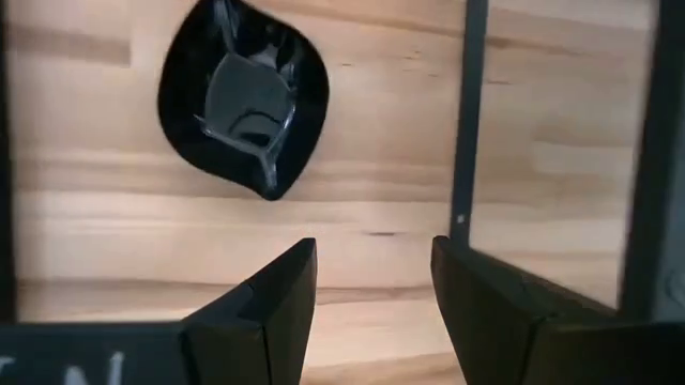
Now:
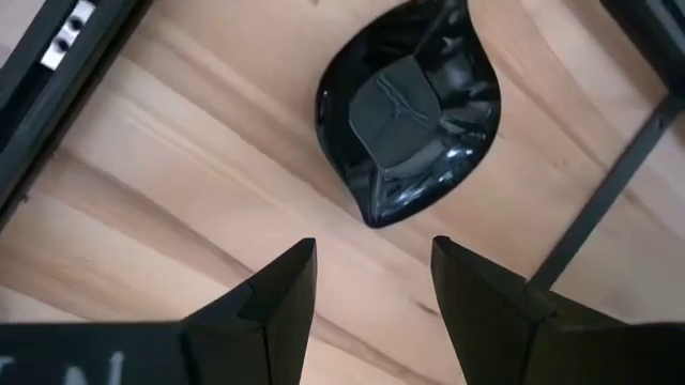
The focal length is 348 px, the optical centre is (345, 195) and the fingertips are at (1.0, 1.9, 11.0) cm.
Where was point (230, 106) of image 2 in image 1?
[120, 177]
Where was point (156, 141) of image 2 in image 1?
[87, 235]
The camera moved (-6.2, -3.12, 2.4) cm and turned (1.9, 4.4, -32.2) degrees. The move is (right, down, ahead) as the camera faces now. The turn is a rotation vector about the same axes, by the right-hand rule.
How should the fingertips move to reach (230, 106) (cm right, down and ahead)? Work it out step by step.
Same point in image 1: (120, 177)
Lens distortion: small
Without the rotation = (120, 177) rotated by (-1.9, -4.4, 32.2) degrees = (127, 58)
Disparity in x = 127 - 230 = -103 px
Pixels from centre = 127 - 345 = -218 px
Depth = (focal length * move right - pixels from centre * move ahead) / disparity = (348 * (-6.2) - (-218) * 2.4) / (-103) = (-2157.6 - (-523.2)) / (-103) = -1634.4 / (-103) = 15.9 cm
Right of the camera = (x - centre x) * depth / focal length = (230 - 345) * 15.9 / 348 = -5.3 cm
Down from the camera = (y - centre y) * depth / focal length = (106 - 195) * 15.9 / 348 = -4.1 cm
From the fingertips = (right, down, depth) - fingertips = (-5.3, -4.1, 15.9) - (1.0, 1.9, 11.0) = (-6.3, -6.0, 4.9) cm
Between the fingers? no
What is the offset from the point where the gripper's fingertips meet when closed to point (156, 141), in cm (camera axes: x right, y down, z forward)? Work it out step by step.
Same point in image 1: (87, 235)
Lens distortion: small
Without the rotation = (87, 235) rotated by (-1.9, -4.4, 32.2) degrees = (62, 89)
Disparity in x = 62 - 156 = -94 px
Pixels from centre = 62 - 345 = -283 px
Depth = (focal length * move right - pixels from centre * move ahead) / disparity = (348 * (-6.2) - (-283) * 2.4) / (-94) = (-2157.6 - (-679.2)) / (-94) = -1478.4 / (-94) = 15.7 cm
Right of the camera = (x - centre x) * depth / focal length = (156 - 345) * 15.7 / 348 = -8.5 cm
Down from the camera = (y - centre y) * depth / focal length = (141 - 195) * 15.7 / 348 = -2.4 cm
From the fingertips = (right, down, depth) - fingertips = (-8.5, -2.4, 15.7) - (1.0, 1.9, 11.0) = (-9.5, -4.3, 4.7) cm
Between the fingers? no
